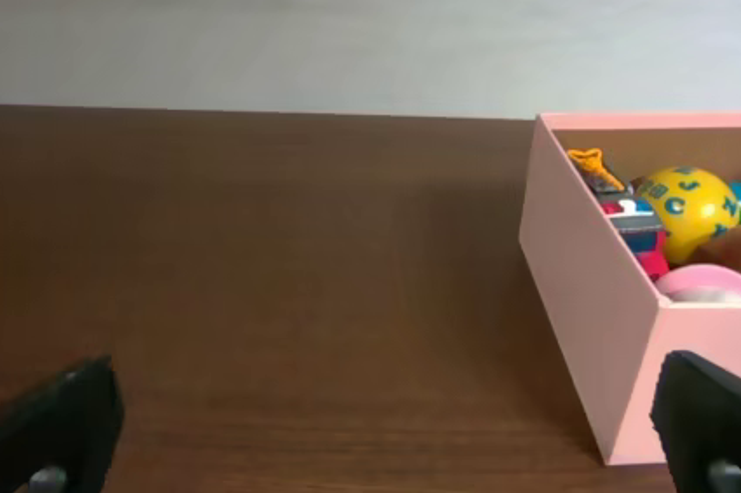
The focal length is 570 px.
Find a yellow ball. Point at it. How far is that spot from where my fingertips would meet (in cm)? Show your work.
Where the fingertips would meet: at (388, 384), depth ≈ 9.5 cm
Yellow ball: at (691, 199), depth ≈ 35.4 cm
Ahead = object depth − fingertip depth = 35.4 − 9.5 = 25.9 cm
Right of the fingertips ≈ 18.7 cm
Down from the fingertips ≈ -2.4 cm
Straight-line distance = √(ahead² + right² + down²) = √(25.9² + 18.7² + (-2.4)²) = 32.0 cm
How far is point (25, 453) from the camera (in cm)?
7.2
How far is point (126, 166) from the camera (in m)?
0.53
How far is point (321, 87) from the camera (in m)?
0.63
